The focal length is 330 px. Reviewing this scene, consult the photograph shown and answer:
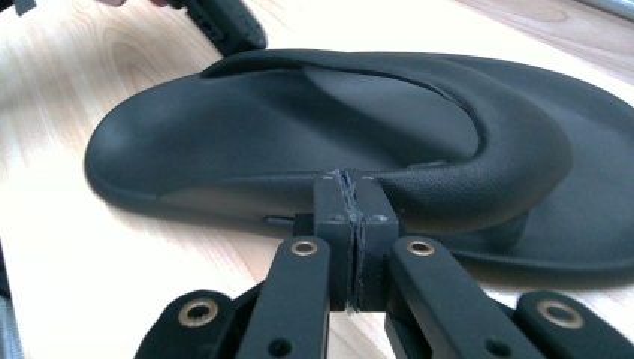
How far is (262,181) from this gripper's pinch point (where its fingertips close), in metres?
0.032

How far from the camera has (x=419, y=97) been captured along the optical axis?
0.167m

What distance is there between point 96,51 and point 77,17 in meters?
0.069

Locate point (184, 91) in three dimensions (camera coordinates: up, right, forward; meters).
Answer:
(0.054, -0.082, 0.202)

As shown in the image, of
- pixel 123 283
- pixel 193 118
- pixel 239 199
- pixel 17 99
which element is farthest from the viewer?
pixel 17 99

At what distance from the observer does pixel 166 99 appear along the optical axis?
20.3cm

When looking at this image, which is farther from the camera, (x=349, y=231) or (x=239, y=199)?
(x=239, y=199)

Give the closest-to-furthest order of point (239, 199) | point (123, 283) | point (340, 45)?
point (239, 199)
point (123, 283)
point (340, 45)

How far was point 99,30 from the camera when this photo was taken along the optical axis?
11.40 inches

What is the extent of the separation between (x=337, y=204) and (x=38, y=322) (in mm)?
190

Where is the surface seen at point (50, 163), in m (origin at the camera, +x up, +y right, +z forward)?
(0.011, -0.186, 0.225)

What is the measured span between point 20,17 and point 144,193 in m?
0.306

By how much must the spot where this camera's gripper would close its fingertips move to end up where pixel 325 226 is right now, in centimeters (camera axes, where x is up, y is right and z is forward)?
(-0.5, -0.7, -3.5)

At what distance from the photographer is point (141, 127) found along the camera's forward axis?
200 millimetres

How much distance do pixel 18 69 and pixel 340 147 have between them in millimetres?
310

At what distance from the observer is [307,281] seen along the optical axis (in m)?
0.061

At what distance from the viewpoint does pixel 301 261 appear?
67mm

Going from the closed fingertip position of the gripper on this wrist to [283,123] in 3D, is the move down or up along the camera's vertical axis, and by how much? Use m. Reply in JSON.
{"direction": "up", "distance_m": 0.038}

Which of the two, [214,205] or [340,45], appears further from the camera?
[340,45]

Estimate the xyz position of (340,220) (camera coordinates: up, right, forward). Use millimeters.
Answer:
(-10, 6, 78)

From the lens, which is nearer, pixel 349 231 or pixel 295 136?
pixel 349 231

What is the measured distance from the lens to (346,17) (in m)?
0.231

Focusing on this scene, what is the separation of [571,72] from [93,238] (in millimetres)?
284

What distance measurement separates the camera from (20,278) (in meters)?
0.187

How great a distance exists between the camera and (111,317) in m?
0.165

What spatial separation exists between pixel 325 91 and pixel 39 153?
213 millimetres

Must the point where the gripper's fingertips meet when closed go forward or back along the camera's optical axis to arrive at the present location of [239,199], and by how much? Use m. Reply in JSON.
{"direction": "forward", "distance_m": 0.029}
